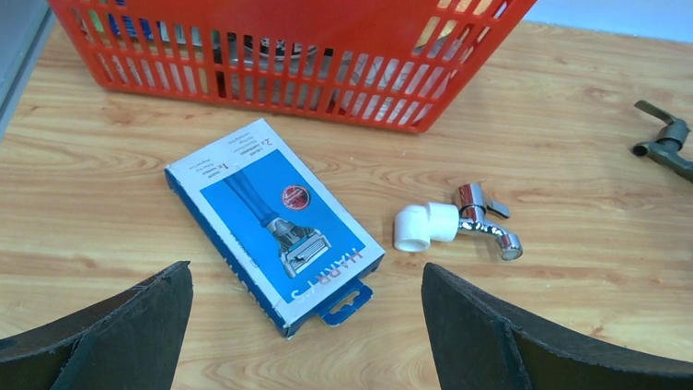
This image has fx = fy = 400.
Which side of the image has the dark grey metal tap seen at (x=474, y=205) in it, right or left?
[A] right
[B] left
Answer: A
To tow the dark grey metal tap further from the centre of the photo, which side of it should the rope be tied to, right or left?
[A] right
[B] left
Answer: A
